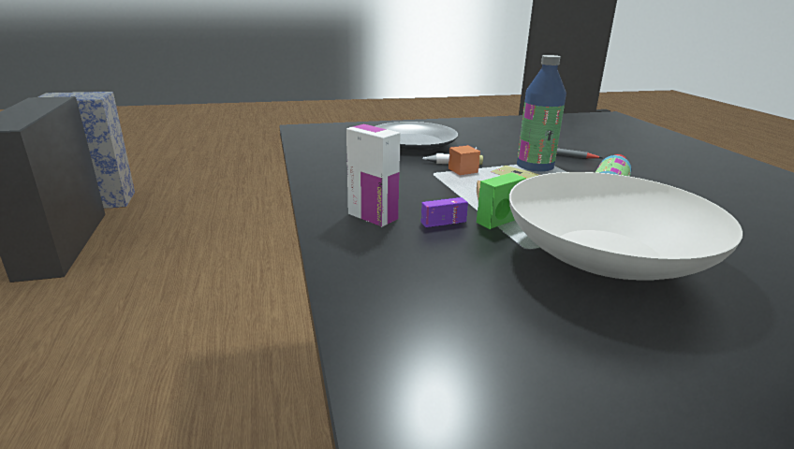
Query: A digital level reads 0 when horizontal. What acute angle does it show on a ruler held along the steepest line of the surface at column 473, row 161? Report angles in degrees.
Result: 90
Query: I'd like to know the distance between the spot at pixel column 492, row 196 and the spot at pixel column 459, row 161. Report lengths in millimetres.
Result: 222
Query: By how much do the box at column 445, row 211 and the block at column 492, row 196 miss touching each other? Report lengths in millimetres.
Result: 14
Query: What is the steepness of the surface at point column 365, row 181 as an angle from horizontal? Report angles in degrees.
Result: 90
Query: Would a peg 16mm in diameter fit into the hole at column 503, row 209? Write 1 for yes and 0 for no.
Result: 1
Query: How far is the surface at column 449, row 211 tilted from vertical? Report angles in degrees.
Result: 0
